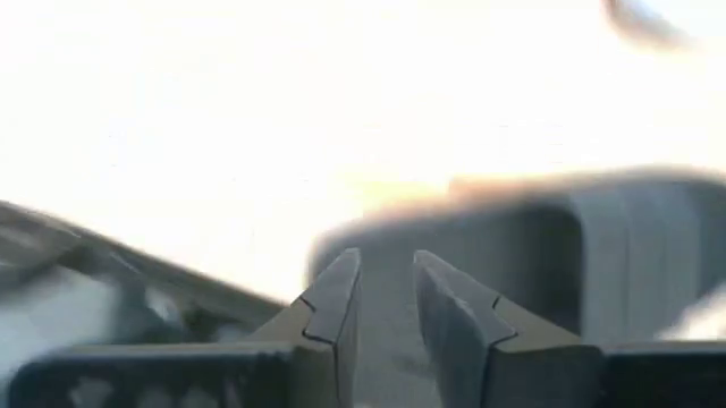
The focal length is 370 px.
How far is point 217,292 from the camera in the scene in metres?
0.23

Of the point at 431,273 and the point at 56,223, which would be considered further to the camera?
the point at 56,223

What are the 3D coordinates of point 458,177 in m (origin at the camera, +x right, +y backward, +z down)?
(0.058, -0.223, -0.016)

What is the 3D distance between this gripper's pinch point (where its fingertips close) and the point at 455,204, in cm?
12.5

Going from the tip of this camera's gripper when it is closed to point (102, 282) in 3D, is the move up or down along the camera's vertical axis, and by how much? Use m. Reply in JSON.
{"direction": "down", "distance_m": 0.031}

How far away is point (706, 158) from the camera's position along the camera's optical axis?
0.22m

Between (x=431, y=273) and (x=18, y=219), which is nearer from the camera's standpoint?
(x=431, y=273)

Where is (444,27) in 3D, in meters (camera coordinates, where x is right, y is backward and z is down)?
(0.048, -0.213, -0.102)

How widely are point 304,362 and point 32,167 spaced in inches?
10.40

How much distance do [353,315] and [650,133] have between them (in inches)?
9.13

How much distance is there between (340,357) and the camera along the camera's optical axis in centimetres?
6.7

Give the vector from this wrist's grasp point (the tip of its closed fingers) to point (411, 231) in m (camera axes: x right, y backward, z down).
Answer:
(0.019, -0.117, -0.001)

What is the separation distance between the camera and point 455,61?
21.5 centimetres

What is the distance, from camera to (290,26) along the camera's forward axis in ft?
0.70

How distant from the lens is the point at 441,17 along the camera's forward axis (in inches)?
8.36

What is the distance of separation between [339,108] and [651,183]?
0.19 meters

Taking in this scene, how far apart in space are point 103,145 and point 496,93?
0.774 feet

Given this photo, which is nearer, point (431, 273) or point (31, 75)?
point (431, 273)

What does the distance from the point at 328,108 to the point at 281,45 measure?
0.04m

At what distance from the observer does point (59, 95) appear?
21.6cm

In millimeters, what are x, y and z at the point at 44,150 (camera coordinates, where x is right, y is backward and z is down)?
(-190, -219, -32)

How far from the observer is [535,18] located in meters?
0.21

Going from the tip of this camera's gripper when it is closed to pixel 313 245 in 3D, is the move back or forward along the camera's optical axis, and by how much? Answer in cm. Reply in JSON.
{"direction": "forward", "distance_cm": 11.7}

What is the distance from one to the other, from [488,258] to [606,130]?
104mm

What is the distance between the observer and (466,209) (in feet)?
0.74
